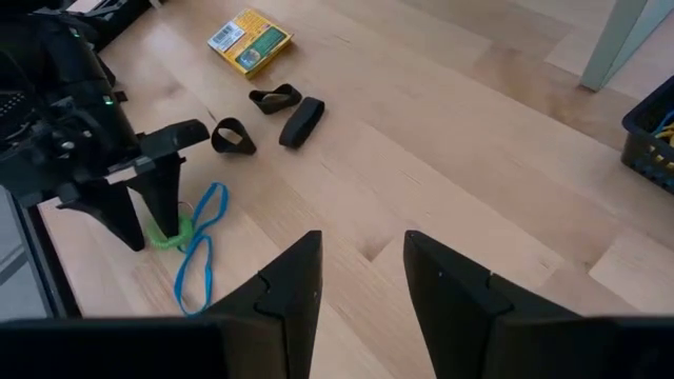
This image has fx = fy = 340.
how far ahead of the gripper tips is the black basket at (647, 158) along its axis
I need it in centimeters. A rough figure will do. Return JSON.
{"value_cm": 12}
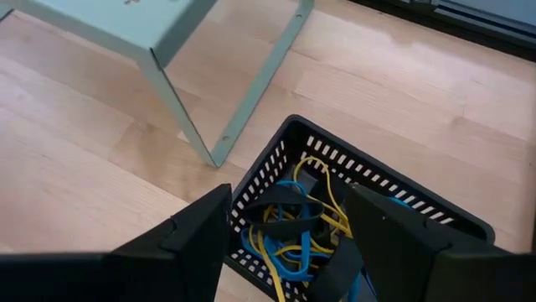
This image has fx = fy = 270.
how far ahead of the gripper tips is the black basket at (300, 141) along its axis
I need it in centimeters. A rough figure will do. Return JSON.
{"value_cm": 11}
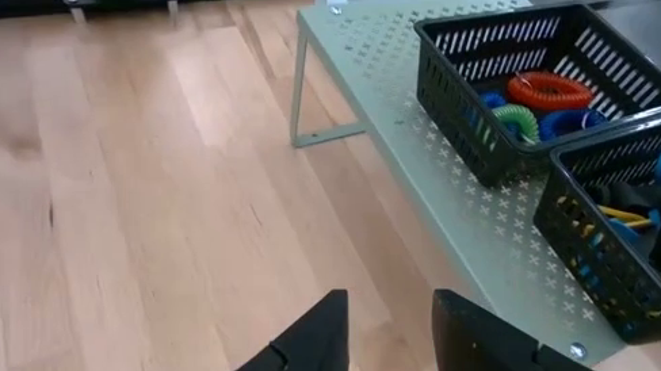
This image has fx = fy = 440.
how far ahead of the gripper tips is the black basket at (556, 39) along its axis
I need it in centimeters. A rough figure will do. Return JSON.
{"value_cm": 27}
